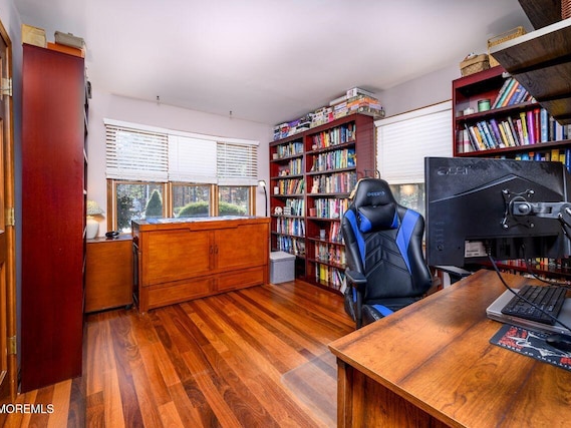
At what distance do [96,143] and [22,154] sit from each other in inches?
69.4

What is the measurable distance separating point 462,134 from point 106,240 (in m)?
3.60

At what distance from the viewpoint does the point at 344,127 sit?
3.39 m

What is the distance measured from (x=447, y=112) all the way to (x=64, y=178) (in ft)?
10.5

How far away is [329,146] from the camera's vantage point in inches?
139

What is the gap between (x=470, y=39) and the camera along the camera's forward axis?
2.23m

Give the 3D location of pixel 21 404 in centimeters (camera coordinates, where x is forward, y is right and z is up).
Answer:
(151, -152, -110)

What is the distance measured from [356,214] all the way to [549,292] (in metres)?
1.06

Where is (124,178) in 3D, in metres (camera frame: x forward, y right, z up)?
(3.30, -1.99, 0.43)

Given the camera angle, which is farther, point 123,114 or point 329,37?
point 123,114

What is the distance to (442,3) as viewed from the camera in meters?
1.80

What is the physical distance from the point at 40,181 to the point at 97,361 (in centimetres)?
131

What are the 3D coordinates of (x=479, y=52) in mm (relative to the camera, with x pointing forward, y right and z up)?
(2420, 1679, 1405)

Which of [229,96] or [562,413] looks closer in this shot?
[562,413]

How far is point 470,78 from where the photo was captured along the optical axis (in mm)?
2295

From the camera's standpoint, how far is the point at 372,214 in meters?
1.95

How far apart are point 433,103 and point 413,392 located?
2.92 meters

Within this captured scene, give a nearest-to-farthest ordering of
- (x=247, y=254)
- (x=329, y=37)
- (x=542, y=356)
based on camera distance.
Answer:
(x=542, y=356) < (x=329, y=37) < (x=247, y=254)

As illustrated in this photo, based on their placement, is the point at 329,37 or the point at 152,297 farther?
the point at 152,297

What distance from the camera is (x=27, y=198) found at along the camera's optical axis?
1.58 meters

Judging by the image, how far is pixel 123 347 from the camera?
6.96ft

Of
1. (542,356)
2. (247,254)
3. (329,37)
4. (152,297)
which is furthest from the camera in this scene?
(247,254)

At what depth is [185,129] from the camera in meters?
3.71
